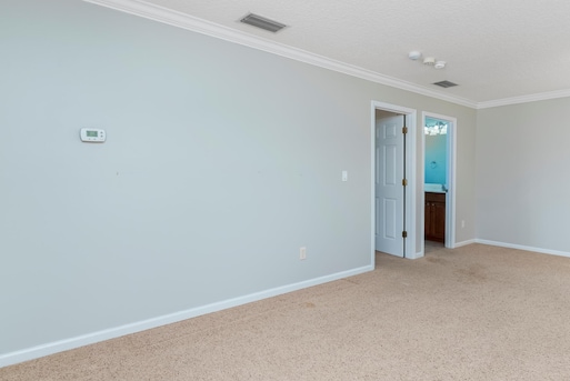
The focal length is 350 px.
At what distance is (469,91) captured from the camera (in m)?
4.85

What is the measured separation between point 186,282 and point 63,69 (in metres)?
1.75

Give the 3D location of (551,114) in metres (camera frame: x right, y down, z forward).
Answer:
(3.88, -1.10, 4.80)

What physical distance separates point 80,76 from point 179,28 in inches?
32.6

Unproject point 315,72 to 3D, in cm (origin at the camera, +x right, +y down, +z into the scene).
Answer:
(32, -123, 362)

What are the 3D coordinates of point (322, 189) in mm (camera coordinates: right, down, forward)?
(414, -14, 3733)

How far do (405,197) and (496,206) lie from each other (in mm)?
1941

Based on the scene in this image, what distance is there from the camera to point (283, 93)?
3.40m

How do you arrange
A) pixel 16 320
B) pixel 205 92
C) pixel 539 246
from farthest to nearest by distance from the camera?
pixel 539 246 → pixel 205 92 → pixel 16 320

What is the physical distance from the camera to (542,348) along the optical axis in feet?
7.49

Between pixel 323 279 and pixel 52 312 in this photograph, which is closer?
pixel 52 312

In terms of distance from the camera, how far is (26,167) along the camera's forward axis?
91.0 inches

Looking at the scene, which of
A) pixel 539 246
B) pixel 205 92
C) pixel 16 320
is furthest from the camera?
pixel 539 246

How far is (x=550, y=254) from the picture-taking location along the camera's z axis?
4836 millimetres

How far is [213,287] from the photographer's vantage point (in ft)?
10.1

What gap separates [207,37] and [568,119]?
4.95 meters

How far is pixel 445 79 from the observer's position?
424 centimetres

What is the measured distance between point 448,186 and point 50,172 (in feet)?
16.6

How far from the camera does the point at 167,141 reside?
2796 millimetres

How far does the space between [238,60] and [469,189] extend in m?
4.44

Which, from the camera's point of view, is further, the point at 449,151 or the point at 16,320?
the point at 449,151

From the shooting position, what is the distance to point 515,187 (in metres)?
5.24
